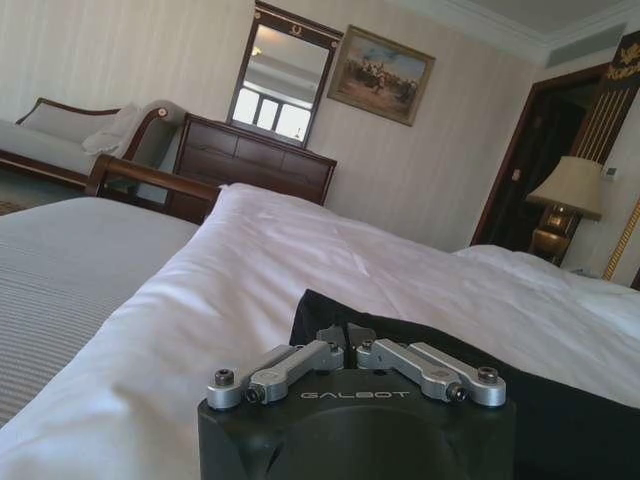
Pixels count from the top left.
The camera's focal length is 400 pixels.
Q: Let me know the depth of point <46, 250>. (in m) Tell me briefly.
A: The z-distance from the camera to point <46, 250> is 0.81 metres.
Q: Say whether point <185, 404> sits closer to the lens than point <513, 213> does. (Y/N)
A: Y
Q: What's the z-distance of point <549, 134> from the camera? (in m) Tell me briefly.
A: The distance between the lens and point <549, 134> is 3.46 metres.
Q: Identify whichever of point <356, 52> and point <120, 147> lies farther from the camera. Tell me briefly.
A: Of point <356, 52> and point <120, 147>, the one farther from the camera is point <356, 52>.
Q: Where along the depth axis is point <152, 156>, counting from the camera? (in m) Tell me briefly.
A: Point <152, 156> has a depth from the camera of 2.94 metres.
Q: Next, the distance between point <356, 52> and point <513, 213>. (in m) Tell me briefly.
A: distance from point <356, 52> to point <513, 213> is roughly 2.01 metres
